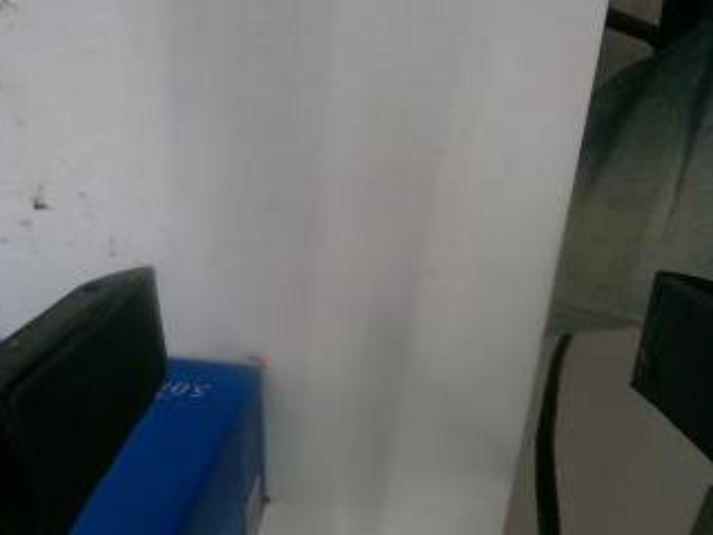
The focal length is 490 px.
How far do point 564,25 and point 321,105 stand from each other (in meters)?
0.105

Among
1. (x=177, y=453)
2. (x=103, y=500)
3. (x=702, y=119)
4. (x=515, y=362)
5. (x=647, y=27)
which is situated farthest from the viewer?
(x=647, y=27)

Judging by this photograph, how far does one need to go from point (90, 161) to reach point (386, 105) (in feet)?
0.471

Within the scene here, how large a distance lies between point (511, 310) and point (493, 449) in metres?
0.082

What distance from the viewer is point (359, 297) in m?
0.241

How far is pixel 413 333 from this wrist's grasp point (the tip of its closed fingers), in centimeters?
13.6

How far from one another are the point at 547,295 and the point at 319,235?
0.372ft

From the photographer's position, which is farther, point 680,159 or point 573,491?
point 573,491

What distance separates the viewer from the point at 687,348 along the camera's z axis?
7.9 centimetres

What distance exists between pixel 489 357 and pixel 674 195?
0.188 meters

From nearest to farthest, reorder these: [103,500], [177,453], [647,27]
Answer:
[103,500], [177,453], [647,27]

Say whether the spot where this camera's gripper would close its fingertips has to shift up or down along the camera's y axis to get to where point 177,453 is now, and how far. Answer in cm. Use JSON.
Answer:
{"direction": "down", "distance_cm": 6.8}

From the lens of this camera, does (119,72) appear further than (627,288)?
No

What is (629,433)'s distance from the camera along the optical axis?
1.028 metres

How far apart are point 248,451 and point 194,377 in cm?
4.6

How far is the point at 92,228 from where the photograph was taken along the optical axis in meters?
0.241

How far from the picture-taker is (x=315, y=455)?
0.274 m

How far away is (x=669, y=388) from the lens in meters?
0.085

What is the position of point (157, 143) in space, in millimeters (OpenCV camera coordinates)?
(-93, -58, 225)

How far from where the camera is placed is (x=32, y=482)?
0.196 feet

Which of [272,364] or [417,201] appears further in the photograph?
[272,364]

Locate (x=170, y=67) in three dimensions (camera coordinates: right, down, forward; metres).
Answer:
(-0.083, -0.089, 0.214)

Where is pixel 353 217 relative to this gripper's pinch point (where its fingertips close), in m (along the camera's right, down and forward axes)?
(-0.010, -0.031, 0.115)

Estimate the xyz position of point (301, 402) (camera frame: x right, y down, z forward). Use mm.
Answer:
(-30, 74, 264)

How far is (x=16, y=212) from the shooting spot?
24.1cm

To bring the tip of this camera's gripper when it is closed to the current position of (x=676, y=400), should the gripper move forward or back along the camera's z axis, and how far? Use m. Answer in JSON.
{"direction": "back", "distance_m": 0.030}

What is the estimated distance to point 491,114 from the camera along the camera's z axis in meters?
0.210
